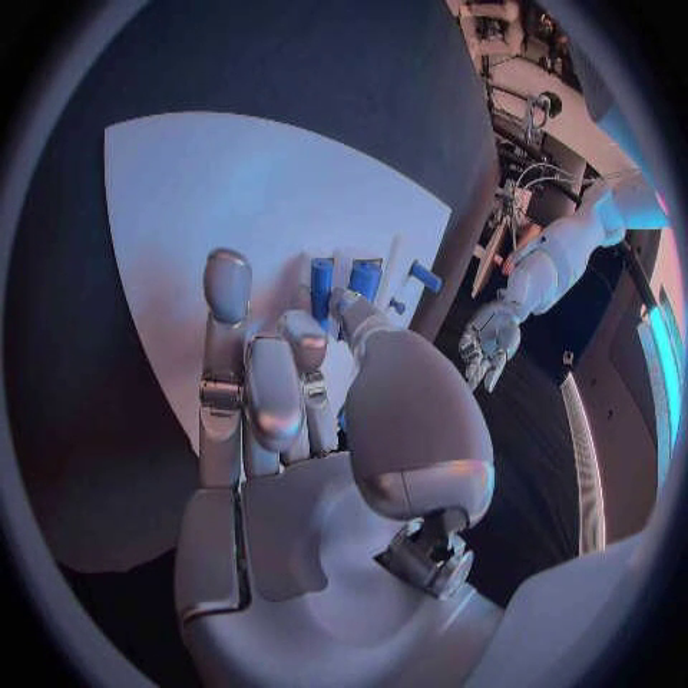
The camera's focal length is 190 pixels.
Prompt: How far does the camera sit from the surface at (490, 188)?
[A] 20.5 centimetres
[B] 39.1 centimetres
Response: [B]

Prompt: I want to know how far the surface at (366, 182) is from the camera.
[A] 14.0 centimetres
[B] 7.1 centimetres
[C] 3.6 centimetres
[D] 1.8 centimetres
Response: [A]

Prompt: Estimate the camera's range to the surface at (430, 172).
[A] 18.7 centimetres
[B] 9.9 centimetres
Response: [A]

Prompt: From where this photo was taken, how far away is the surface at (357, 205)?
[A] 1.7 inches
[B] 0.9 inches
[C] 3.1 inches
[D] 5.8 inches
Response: [D]

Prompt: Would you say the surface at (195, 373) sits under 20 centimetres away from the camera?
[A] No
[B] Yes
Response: [B]

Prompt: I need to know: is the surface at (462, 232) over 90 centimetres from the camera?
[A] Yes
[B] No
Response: [B]

